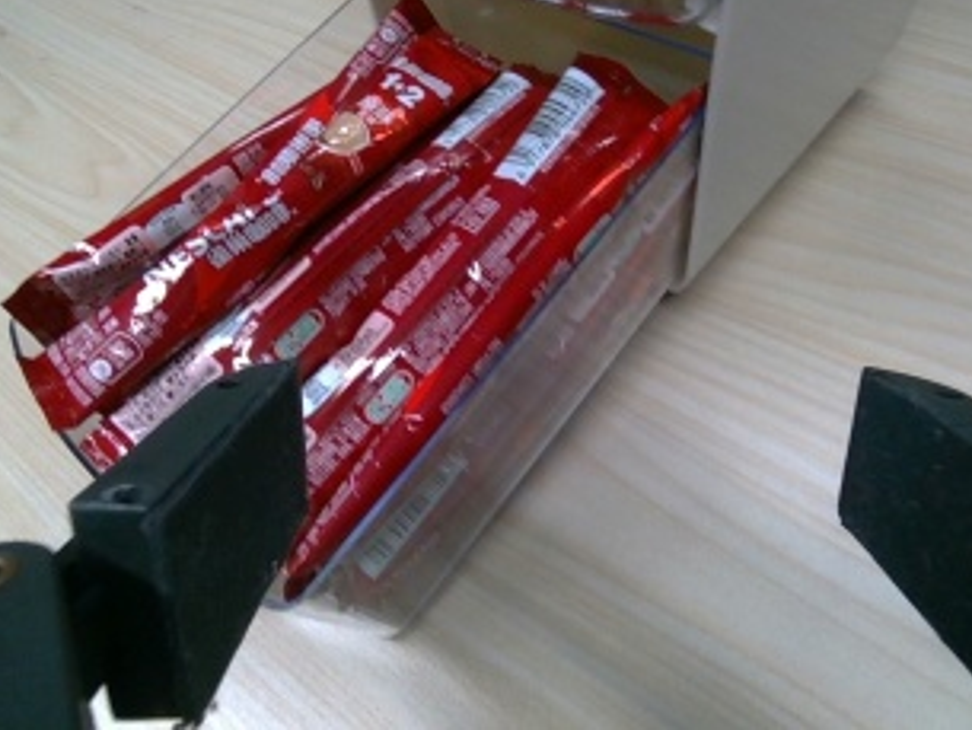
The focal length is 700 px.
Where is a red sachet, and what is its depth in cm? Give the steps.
Pixel: (358, 129)
Edge pixels: (43, 405), (457, 41)
Apparent size = sqrt((457 - 43)^2 + (405 - 41)^2) = 551 px
Physical size ≈ 14.6 cm
Distance from the camera = focal length * physical size / apparent size = 700 * 14.6 / 551 = 18.5 cm
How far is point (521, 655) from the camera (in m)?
0.177
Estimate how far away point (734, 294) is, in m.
0.233
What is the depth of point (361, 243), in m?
0.161
